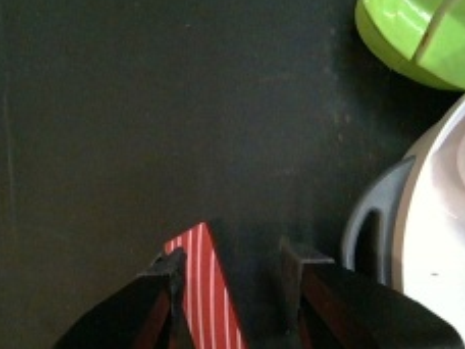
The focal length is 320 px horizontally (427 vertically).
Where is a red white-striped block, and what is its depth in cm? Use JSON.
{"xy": [211, 317], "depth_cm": 17.2}
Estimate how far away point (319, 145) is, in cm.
18.3
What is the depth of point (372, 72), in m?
0.181
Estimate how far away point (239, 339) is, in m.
0.170
